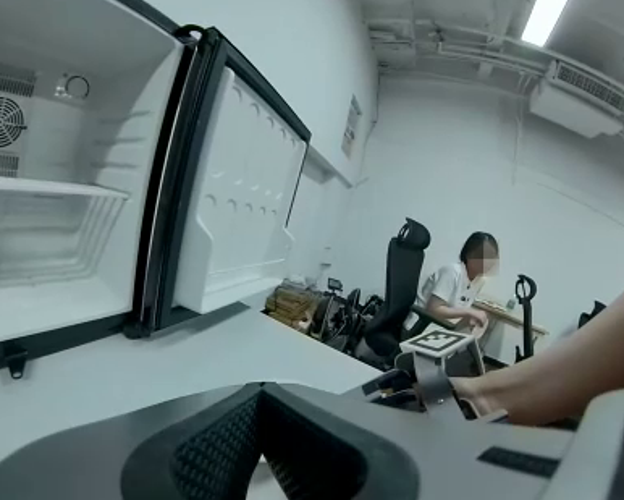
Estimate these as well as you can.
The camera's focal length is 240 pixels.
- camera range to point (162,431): 2 inches.
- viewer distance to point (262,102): 16 inches.
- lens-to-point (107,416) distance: 7 inches.
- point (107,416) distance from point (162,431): 10 inches.
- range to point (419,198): 111 inches.
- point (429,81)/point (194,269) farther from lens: Point (429,81).
